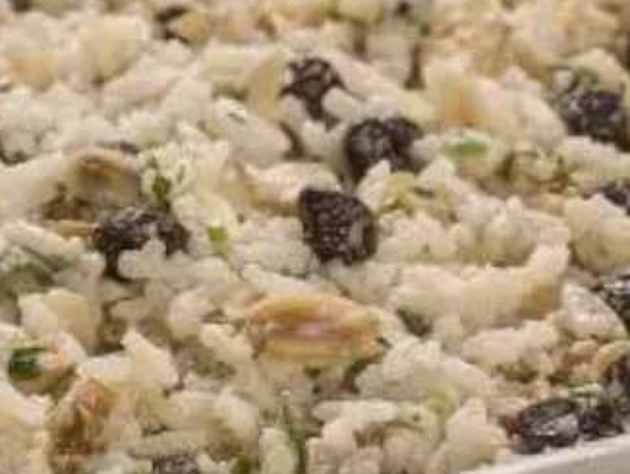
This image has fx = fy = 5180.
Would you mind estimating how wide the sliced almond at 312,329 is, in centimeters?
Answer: 1.0 centimeters.
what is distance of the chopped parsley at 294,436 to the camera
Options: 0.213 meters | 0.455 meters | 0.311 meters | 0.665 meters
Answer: 0.665 meters
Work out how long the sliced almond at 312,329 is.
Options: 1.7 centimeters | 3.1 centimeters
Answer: 1.7 centimeters
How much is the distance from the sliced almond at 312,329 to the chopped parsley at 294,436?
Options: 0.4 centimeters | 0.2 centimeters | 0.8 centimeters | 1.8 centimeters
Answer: 1.8 centimeters
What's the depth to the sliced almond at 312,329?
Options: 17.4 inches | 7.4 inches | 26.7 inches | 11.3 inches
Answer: 26.7 inches
